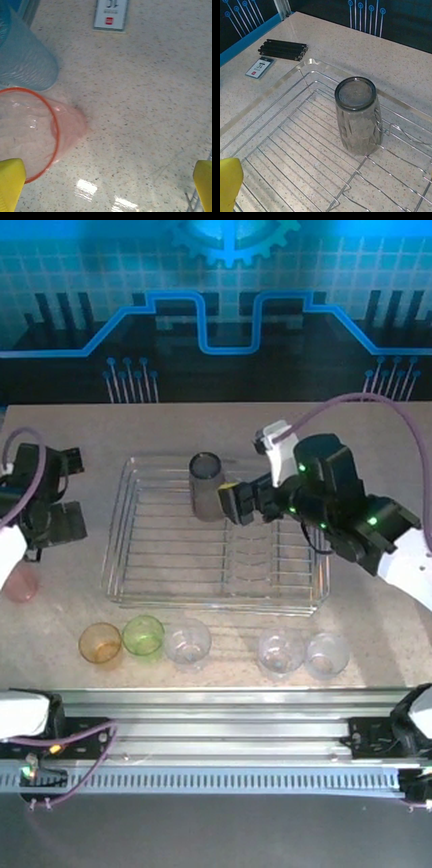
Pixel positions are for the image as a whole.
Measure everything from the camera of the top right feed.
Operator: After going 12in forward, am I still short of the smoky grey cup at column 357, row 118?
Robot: No.
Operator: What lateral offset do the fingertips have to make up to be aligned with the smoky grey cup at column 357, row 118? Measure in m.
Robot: right: 0.030
